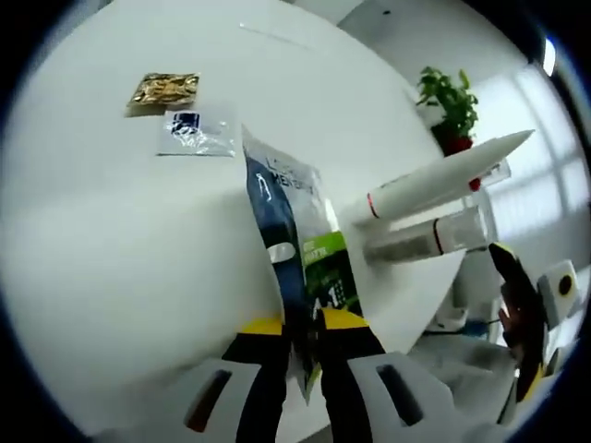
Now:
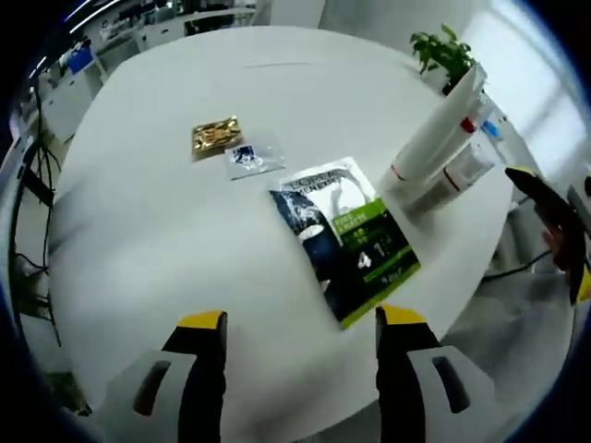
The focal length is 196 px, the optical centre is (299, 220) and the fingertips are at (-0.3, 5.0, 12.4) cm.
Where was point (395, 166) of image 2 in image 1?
[373, 197]
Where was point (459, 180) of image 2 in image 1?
[446, 242]
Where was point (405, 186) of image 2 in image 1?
[376, 225]
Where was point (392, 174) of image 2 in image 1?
[366, 206]
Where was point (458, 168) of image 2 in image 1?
[451, 229]
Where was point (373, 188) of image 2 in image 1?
[335, 214]
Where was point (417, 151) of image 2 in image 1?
[411, 192]
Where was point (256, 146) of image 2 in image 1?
[204, 116]
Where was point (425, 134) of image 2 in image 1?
[429, 177]
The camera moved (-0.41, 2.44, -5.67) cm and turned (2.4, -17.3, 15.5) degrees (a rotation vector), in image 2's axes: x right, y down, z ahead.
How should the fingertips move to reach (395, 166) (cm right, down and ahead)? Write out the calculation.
In image 1: (373, 197)
Lens distortion: too large to triangulate
Estimated depth ~ 19.9 cm
Right of the camera ~ 11.0 cm
Down from the camera ~ -6.1 cm
From the fingertips = (right, down, depth) - fingertips = (11.0, -6.1, 19.9) - (-0.3, 5.0, 12.4) = (11.3, -11.1, 7.5) cm
Between the fingers? no
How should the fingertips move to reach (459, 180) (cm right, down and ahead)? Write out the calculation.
In image 1: (446, 242)
Lens distortion: large, but it mostly cancels out here
With the camera's turn undone = (446, 242) rotated by (-2.4, 17.3, -15.5) degrees = (572, 195)
Shift in x = 572 - 459 = 113 px
Pixels from centre = 572 - 299 = 273 px
Depth = (focal length * move right - pixels from centre * move ahead) / shift = (196 * (-0.41) - 273 * (-5.67)) / 113 = (-80.36 - (-1547.91)) / 113 = 1467.55 / 113 = 13.0 cm
Right of the camera ~ 14.4 cm
Down from the camera ~ -3.6 cm
From the fingertips = (right, down, depth) - fingertips = (14.4, -3.6, 13.0) - (-0.3, 5.0, 12.4) = (14.7, -8.6, 0.6) cm
Between the fingers? no
